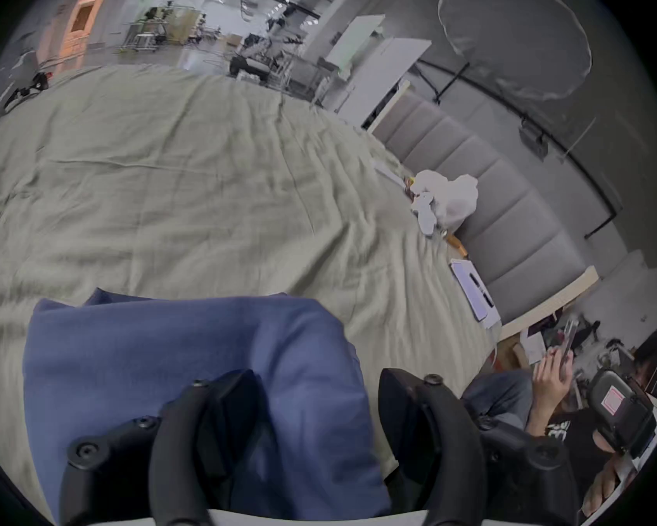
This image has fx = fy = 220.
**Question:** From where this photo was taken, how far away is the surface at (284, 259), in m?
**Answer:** 0.220

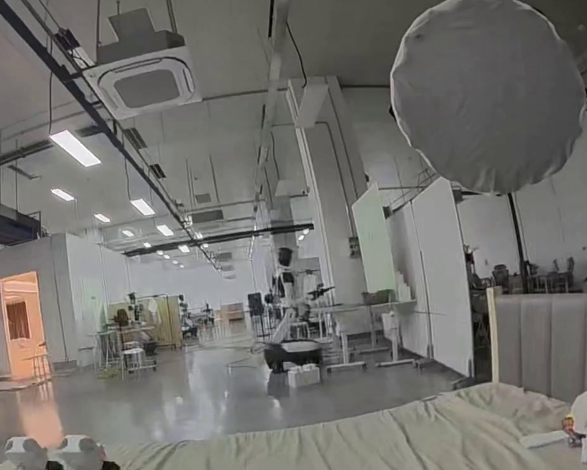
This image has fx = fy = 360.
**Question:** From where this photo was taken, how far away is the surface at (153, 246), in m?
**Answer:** 7.542

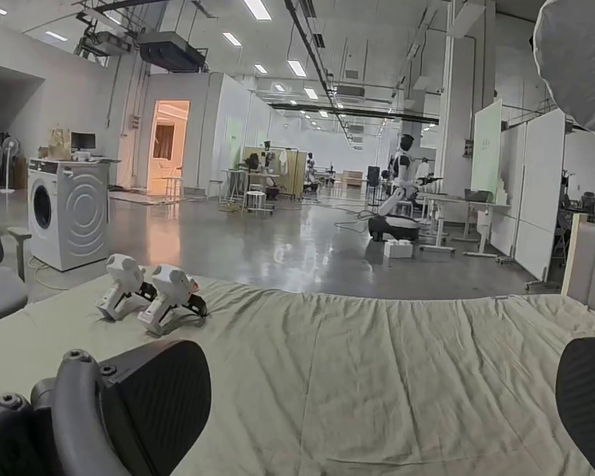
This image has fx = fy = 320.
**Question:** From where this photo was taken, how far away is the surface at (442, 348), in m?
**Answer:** 0.815

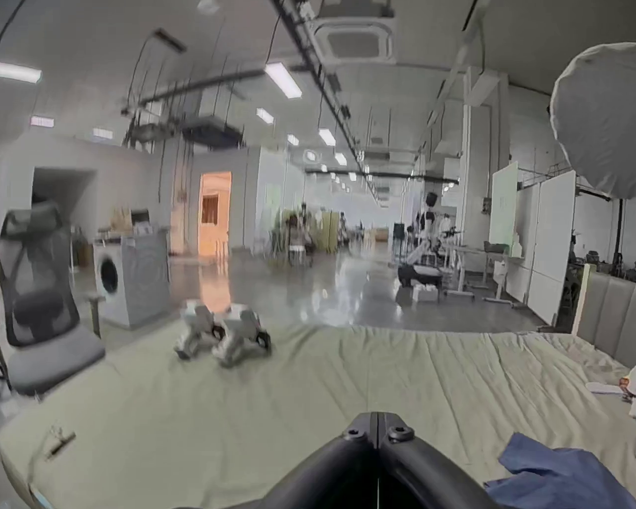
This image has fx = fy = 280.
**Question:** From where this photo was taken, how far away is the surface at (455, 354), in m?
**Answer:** 0.902

